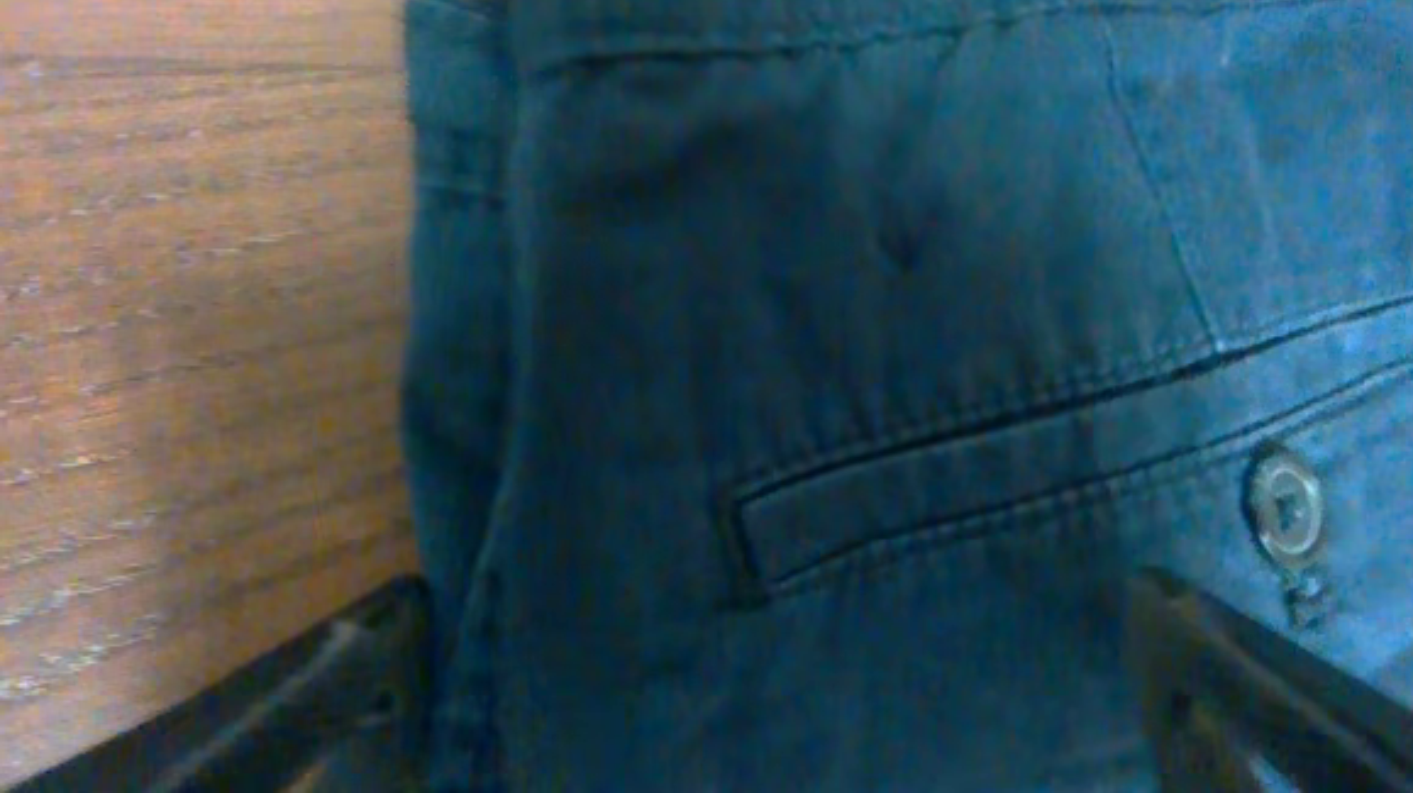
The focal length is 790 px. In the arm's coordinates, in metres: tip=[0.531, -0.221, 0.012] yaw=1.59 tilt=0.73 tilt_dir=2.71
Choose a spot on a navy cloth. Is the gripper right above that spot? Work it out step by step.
Navy cloth: pixel (962, 218)
Spot straight below the gripper: (722, 622)
Gap right in the image ≈ 0.040 m
Gap up in the image ≈ 0.065 m
Image right, in the arm's axes = (cos(yaw), sin(yaw)) = (cos(1.59), sin(1.59)) = (-0.019, 1.000)
Image up, in the arm's axes = (-sin(yaw), cos(yaw)) = (-1.000, -0.019)
Move = gap right × image right + gap up × image up = 0.040 × (-0.019, 1.000) + 0.065 × (-1.000, -0.019) = (-0.066, 0.039) m
Target = tip + move = (0.531, -0.221) + (-0.066, 0.039) = (0.465, -0.182) m
Length of the move = √((-0.066)² + 0.039²) = 0.077 m
Lined up (within 0.02 m)? 0.077 ≥ 0.02, so no
